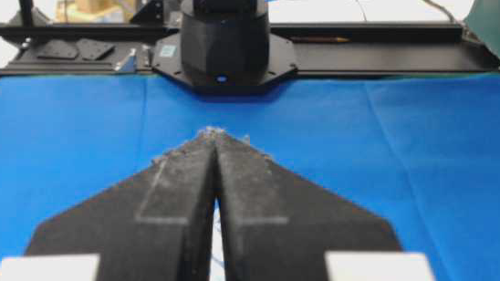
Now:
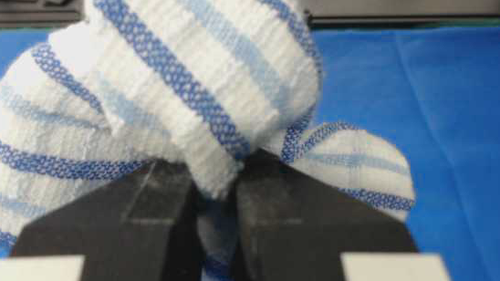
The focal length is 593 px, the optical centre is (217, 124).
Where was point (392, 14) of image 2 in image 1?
[364, 69]
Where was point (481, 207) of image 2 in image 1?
[428, 197]
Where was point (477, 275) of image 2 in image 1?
[422, 239]
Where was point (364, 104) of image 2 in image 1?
[339, 129]
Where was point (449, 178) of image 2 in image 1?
[404, 178]
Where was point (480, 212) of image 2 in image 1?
[427, 200]
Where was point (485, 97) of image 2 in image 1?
[436, 126]
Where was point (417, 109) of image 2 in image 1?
[381, 133]
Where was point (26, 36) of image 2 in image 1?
[68, 80]
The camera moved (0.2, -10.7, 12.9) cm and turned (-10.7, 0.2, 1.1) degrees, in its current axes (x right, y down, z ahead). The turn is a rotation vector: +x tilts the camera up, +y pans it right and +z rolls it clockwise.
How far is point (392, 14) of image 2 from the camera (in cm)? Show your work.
In image 1: (364, 69)
Lens distortion: small
Corrected for the turn = (364, 69) rotated by (10.7, -0.2, -1.1) degrees = (365, -49)
Disparity in y = -49 - 14 = -63 px
Pixels from centre = -49 - 124 = -173 px
Depth = (focal length · move down - pixels from centre · move ahead) / disparity = (593 · (-10.7) - (-173) · 12.9) / (-63) = (-6345.1 - (-2231.7)) / (-63) = -4113.4 / (-63) = 65.3 cm
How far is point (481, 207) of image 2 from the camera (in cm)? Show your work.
In image 1: (428, 197)
Lens distortion: small
Corrected for the turn = (428, 197) rotated by (10.7, -0.2, -1.1) degrees = (425, 82)
Disparity in y = 82 - 207 = -125 px
Pixels from centre = 82 - 124 = -42 px
Depth = (focal length · move down - pixels from centre · move ahead) / disparity = (593 · (-10.7) - (-42) · 12.9) / (-125) = (-6345.1 - (-541.8)) / (-125) = -5803.3 / (-125) = 46.4 cm
